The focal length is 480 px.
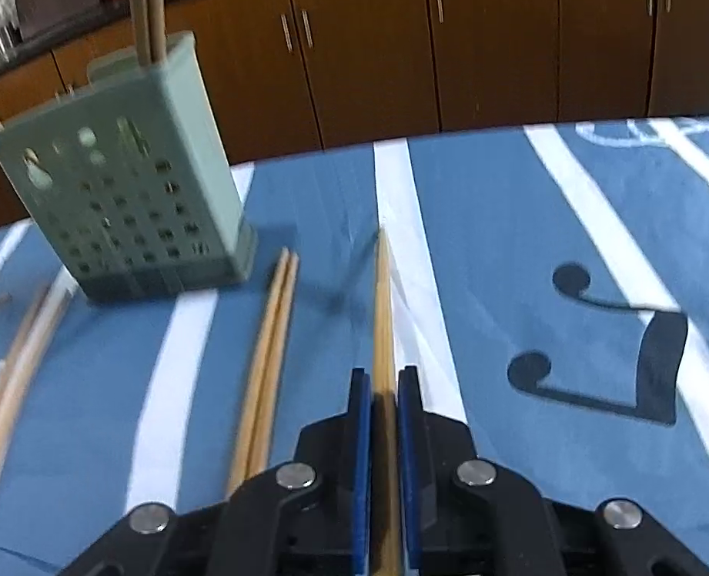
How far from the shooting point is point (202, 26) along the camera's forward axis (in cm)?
112.1

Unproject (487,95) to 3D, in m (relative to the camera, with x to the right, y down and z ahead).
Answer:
(0.408, -0.594, 1.341)

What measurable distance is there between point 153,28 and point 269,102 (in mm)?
1230

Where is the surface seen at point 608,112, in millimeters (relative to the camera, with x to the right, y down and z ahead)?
(874, -603, 1387)

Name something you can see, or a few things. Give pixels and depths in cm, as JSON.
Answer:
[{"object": "holder", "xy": [132, 205], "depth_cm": 23.9}]

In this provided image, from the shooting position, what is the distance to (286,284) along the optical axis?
26.9 cm

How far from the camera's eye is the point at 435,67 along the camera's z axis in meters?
1.268

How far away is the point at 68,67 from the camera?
1124 millimetres

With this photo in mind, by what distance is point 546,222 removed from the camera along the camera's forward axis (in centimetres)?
28.0

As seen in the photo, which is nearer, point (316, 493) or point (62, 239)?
point (316, 493)

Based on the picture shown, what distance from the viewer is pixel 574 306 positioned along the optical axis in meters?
0.227

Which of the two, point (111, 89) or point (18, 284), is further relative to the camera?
point (18, 284)

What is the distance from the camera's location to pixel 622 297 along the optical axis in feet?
0.736

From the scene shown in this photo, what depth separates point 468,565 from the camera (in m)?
0.067

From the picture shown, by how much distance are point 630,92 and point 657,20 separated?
287 millimetres

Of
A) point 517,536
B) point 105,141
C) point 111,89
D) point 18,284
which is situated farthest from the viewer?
point 18,284

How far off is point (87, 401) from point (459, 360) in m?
0.204

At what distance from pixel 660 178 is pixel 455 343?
22.3cm
